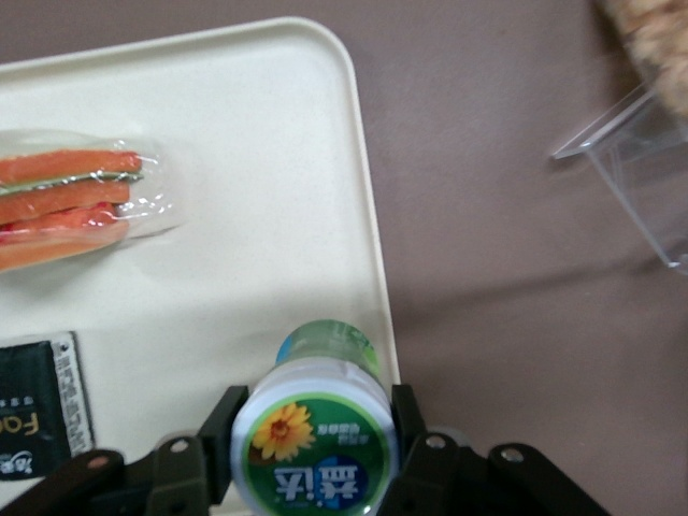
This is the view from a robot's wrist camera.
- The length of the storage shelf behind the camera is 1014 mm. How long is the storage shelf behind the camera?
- The storage shelf is 1014 mm long.
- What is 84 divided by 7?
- 84 divided by 7 is 12.
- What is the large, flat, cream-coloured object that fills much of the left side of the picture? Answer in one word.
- Tray
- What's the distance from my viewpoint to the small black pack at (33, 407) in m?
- About 0.219 m.
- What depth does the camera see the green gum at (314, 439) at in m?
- About 0.127 m.
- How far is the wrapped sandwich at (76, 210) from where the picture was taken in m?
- The wrapped sandwich at (76, 210) sits about 0.205 m away.
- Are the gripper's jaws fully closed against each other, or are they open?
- The jaws are open, with a round container between them.
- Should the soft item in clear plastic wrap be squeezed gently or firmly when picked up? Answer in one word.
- Gently
